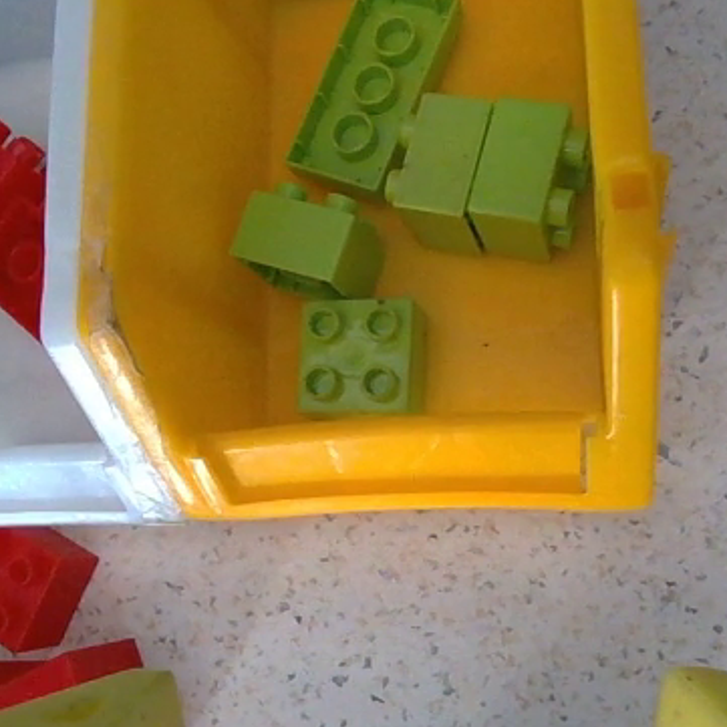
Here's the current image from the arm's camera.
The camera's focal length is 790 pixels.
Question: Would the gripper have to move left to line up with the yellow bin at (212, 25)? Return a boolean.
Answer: True

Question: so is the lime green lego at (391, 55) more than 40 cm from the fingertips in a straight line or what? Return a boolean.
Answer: False

